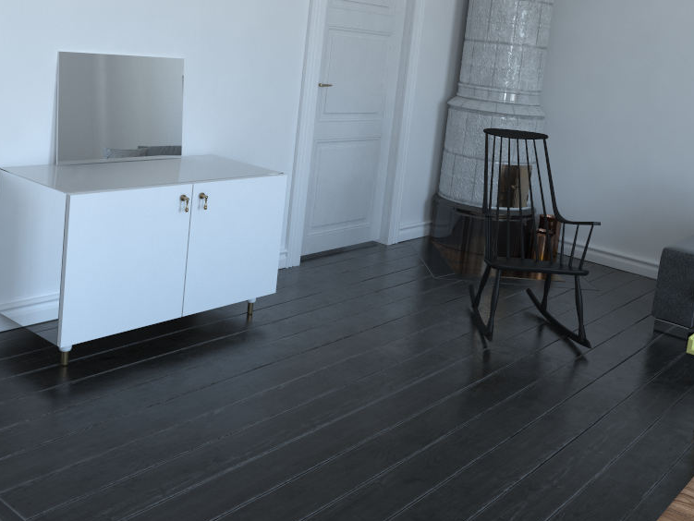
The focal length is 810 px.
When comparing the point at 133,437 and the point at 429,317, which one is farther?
the point at 429,317

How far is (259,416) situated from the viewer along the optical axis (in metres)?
3.18

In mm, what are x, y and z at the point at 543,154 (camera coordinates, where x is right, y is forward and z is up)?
(1495, 6110, 797)

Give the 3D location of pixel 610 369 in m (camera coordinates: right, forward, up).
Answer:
(1.27, 4.01, -0.52)

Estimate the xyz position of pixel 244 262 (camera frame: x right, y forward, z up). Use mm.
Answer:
(-492, 3962, -8)

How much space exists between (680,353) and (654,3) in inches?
98.9

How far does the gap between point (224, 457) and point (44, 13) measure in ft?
6.55

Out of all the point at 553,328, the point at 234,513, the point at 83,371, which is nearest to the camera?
the point at 234,513

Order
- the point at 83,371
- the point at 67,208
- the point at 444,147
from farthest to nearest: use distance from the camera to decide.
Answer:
the point at 444,147 > the point at 83,371 > the point at 67,208

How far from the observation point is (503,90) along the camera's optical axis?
5.59m

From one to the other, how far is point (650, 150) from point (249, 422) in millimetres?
3752

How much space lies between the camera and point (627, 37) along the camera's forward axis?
556cm

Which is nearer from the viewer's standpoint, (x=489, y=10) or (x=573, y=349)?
(x=573, y=349)

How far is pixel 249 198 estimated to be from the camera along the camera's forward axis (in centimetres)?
387

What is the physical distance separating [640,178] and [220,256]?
328cm

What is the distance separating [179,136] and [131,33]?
583mm

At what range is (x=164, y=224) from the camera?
3.51m

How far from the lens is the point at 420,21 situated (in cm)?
546

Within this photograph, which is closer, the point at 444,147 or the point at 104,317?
the point at 104,317

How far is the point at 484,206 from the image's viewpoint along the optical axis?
4481mm

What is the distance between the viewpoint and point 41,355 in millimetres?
3491

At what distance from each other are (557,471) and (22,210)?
7.56 feet

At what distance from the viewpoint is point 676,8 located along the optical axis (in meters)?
5.32
